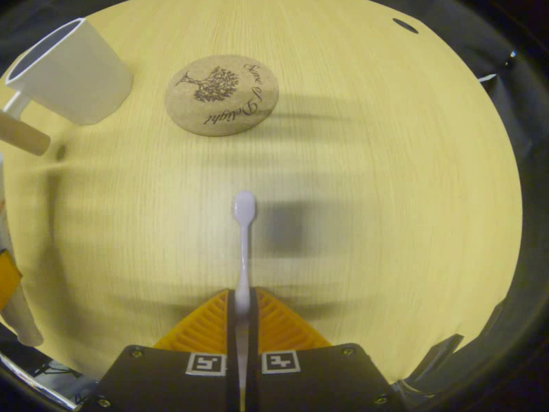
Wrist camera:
From the camera, how far is the slim white toothbrush at pixel (242,254)? Tell me briefly.
Answer: Roughly 15.1 cm.
The spot at pixel (129,251) — depth? Tell me briefly.
Answer: It's roughly 14.5 cm from the lens.
How far apart are the spot at pixel (109,343) and the slim white toothbrush at pixel (242,254) in real space, point to point? Tell me briefly.
Answer: I get 17.9 cm.
Estimate the distance between the camera and the spot at pixel (109,233). Tell me briefly.
Answer: Roughly 14.4 cm from the viewpoint.
Quick one: depth of the spot at pixel (66,220)? Tell me briefly.
Answer: Close to 13.9 cm.
Check whether the distance from the camera to the spot at pixel (324,99) exceeds 7 cm. True or false?
Answer: true
What's the z-distance of the spot at pixel (109,343) from the camera? Tell me briefly.
Answer: It's roughly 13.0 cm from the lens.
